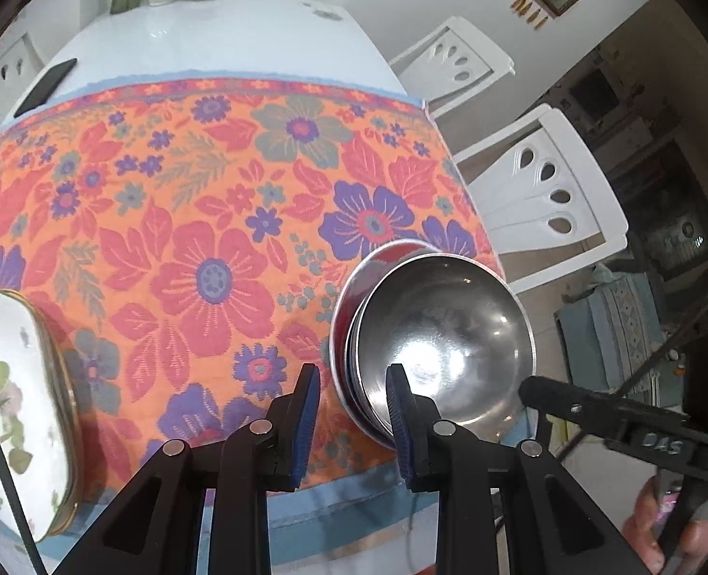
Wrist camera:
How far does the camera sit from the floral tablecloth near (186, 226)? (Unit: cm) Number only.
21.4

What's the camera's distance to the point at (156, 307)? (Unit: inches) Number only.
7.2

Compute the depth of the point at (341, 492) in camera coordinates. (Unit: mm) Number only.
187

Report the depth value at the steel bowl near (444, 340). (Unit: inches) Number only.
6.5

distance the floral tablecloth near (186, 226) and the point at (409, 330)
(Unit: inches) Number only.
7.7

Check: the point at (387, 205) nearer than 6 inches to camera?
no

